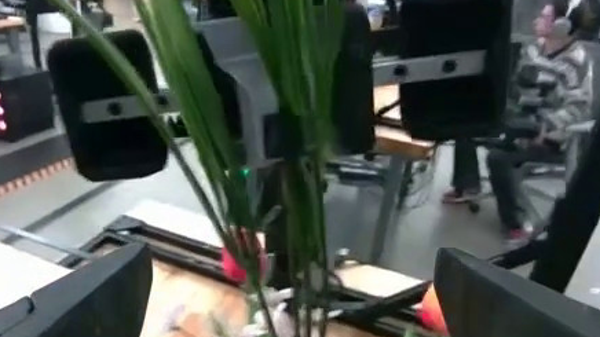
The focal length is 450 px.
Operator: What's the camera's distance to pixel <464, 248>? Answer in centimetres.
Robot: about 257.5 centimetres
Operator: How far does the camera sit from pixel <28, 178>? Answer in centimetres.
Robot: about 278.3 centimetres
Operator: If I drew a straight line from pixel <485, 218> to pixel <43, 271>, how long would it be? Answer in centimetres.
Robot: about 284.2 centimetres
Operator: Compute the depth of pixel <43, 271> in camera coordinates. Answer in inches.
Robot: about 21.0 inches
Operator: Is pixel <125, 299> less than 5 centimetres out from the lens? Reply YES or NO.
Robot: NO
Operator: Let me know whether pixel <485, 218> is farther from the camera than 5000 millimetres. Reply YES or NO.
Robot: NO
